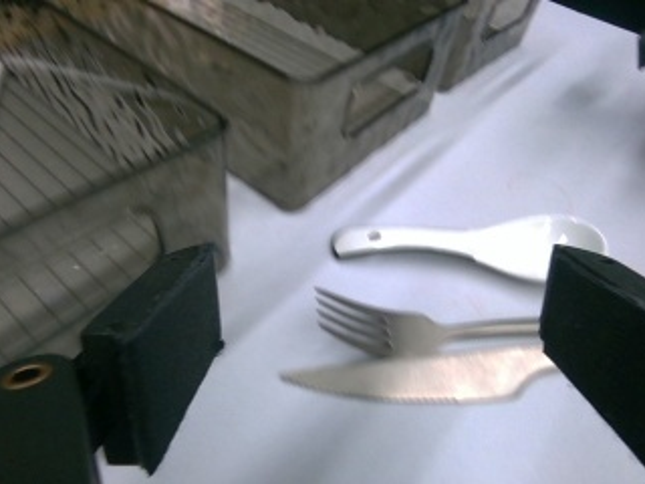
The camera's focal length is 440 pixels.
pixel of the fork	(398, 325)
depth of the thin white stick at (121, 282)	No thin white stick in view
